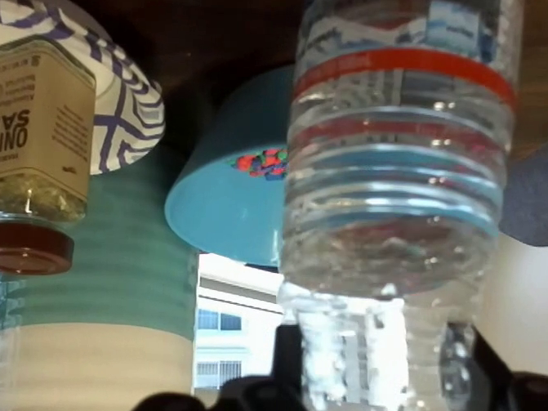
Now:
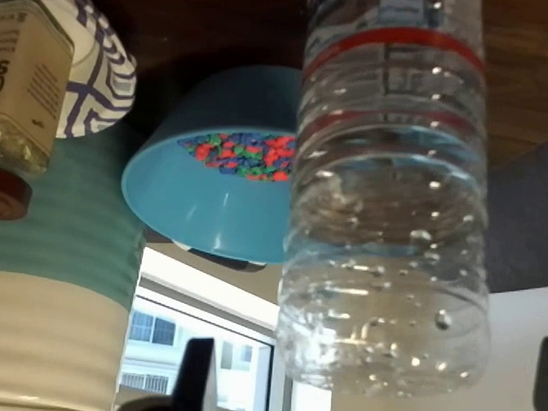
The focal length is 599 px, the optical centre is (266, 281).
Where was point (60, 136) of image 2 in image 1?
[96, 172]
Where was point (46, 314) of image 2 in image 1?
[109, 361]
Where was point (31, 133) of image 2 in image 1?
[63, 182]
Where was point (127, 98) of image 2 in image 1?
[157, 126]
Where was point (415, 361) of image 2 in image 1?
moved
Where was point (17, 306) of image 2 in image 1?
[78, 356]
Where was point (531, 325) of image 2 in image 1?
out of view
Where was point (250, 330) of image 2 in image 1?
hidden
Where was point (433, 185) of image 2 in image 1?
moved
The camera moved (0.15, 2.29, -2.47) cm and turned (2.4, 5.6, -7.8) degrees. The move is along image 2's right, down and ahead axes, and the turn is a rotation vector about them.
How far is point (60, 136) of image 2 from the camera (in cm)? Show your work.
Same point in image 1: (96, 172)
Lens distortion: small
Without the rotation = (96, 172) rotated by (-2.4, -5.6, 7.8) degrees = (48, 168)
Disparity in y = 168 - 136 = 32 px
Pixels from centre = 168 - 281 = -113 px
Depth = (focal length * move down - pixels from centre * move ahead) / disparity = (599 * 2.29 - (-113) * (-2.47)) / 32 = (1371.71 - 279.11) / 32 = 1092.6 / 32 = 34.1 cm
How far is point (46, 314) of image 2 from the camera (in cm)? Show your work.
Same point in image 1: (109, 361)
Lens distortion: small
Without the rotation = (109, 361) rotated by (-2.4, -5.6, 7.8) degrees = (32, 363)
Disparity in y = 363 - 314 = 49 px
Pixels from centre = 363 - 281 = 82 px
Depth = (focal length * move down - pixels from centre * move ahead) / disparity = (599 * 2.29 - 82 * (-2.47)) / 49 = (1371.71 - (-202.54)) / 49 = 1574.25 / 49 = 32.1 cm
